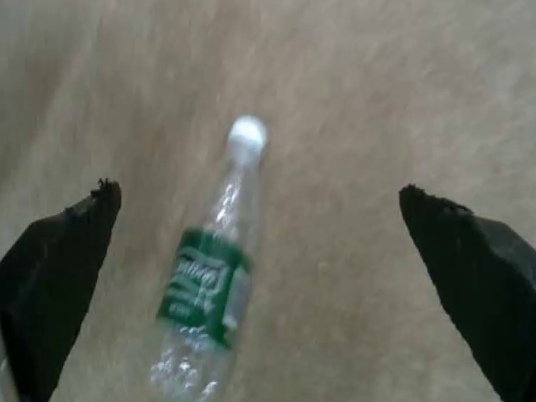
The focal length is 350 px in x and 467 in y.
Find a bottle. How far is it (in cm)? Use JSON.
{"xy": [201, 310], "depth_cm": 23.1}
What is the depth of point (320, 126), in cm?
33.6
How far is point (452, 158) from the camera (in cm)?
32.4
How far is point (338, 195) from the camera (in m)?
0.317
